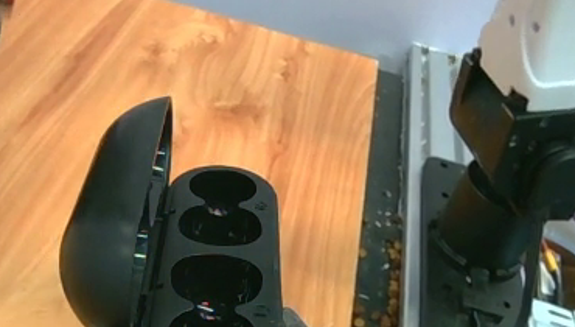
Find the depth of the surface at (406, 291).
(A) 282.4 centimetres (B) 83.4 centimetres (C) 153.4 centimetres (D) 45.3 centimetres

(D) 45.3 centimetres

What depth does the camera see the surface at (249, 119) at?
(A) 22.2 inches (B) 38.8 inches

(A) 22.2 inches

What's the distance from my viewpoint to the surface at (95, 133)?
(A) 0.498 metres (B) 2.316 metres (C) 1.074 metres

(A) 0.498 metres

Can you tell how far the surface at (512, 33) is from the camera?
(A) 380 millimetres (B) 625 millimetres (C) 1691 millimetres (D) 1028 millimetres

(A) 380 millimetres

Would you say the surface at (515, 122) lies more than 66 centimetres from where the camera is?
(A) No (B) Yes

(A) No

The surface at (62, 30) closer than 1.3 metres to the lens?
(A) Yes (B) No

(A) Yes

